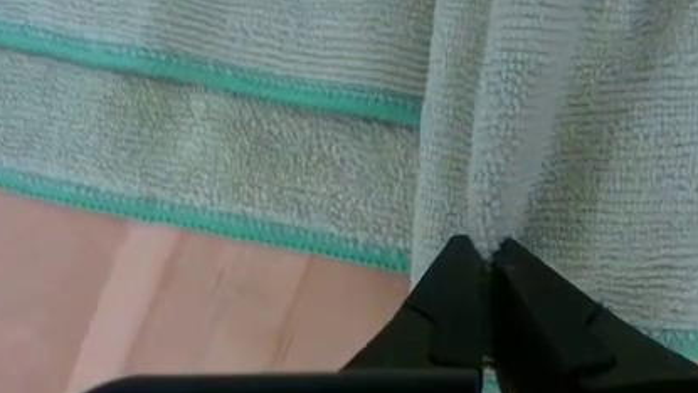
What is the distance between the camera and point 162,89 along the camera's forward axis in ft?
0.457

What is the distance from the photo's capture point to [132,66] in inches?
5.45

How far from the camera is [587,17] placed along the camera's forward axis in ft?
0.349

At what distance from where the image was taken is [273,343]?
13.6 centimetres

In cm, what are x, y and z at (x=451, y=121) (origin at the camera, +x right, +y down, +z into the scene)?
(2.1, -1.6, 11.1)

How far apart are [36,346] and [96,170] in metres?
0.046

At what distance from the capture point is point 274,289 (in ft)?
0.446

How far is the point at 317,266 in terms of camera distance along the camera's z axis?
0.440 ft

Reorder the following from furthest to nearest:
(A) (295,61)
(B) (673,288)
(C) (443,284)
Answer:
(A) (295,61), (B) (673,288), (C) (443,284)

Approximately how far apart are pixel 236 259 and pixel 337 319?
2.8 centimetres

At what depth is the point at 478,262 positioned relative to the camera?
90 mm

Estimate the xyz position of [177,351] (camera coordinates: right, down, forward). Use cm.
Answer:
(-4.1, 3.8, 14.0)

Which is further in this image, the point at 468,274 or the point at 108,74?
the point at 108,74

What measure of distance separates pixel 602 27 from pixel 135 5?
11.0 centimetres

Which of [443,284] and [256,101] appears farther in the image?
[256,101]

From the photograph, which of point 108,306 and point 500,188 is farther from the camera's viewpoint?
point 108,306

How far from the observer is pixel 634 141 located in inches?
4.09

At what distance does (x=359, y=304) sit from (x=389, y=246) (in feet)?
0.058

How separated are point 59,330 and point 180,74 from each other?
0.228 ft

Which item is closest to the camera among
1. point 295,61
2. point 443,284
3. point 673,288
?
point 443,284

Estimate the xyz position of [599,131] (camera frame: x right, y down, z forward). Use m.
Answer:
(0.052, -0.013, 0.106)

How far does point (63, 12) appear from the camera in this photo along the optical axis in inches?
5.57

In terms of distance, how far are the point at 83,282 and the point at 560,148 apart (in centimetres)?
11.8
